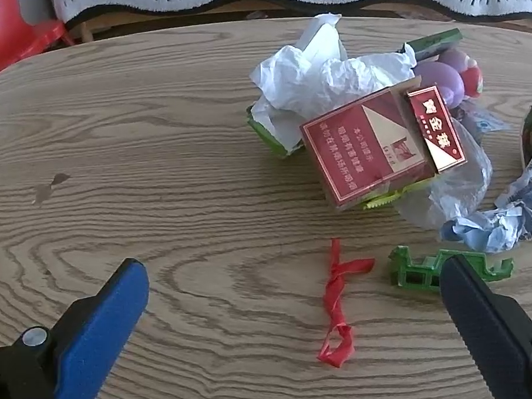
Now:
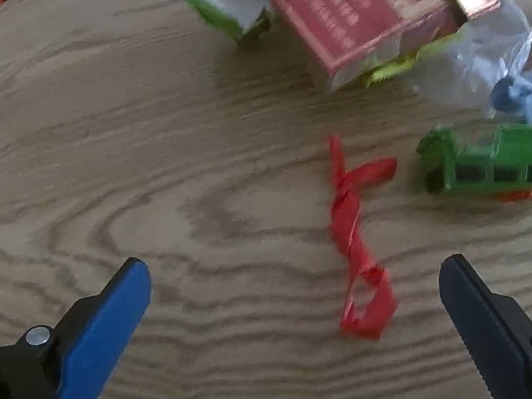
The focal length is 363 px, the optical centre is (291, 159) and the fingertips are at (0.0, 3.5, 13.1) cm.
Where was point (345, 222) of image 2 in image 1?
[333, 295]
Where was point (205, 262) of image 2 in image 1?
[239, 307]
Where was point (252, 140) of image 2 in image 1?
[281, 231]
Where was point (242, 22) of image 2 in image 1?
[286, 148]
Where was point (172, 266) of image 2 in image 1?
[217, 305]
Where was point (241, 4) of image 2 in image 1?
[287, 131]
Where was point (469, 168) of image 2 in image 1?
[416, 274]
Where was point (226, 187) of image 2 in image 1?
[259, 261]
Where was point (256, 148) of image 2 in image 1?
[283, 237]
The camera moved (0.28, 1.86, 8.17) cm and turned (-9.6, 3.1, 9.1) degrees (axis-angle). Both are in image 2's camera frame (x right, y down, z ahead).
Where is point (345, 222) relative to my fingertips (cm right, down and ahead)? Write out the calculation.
In image 1: (333, 295)
Lens distortion: too large to triangulate
Depth by eye ≈ 13.8 cm
Right of the camera = (x - centre x) × depth / focal length = (345 - 291) × 13.8 / 363 = 2.1 cm
Down from the camera = (y - centre y) × depth / focal length = (222 - 159) × 13.8 / 363 = 2.4 cm
Offset = (right, down, depth) - fingertips = (2.1, 2.4, 13.8) - (0.0, 3.5, 13.1) = (2.1, -1.1, 0.7) cm
Is that point where the fingertips would close? maybe
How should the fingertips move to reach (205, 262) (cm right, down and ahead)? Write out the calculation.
In image 1: (239, 307)
Lens distortion: small
Corrected for the turn = (239, 307) rotated by (9.6, -3.1, -9.1) degrees = (241, 248)
Disparity in x = 241 - 205 = 36 px
Pixels from centre = 241 - 291 = -50 px
Depth = (focal length × move right - pixels from centre × move ahead) / disparity = (363 × 0.28 - (-50) × 8.17) / 36 = (101.64 - (-408.5)) / 36 = 510.14 / 36 = 14.2 cm
Right of the camera ≈ -3.5 cm
Down from the camera ≈ 4.3 cm
Offset = (right, down, depth) - fingertips = (-3.5, 4.3, 14.2) - (0.0, 3.5, 13.1) = (-3.5, 0.8, 1.1) cm
Is that point where the fingertips would close? maybe
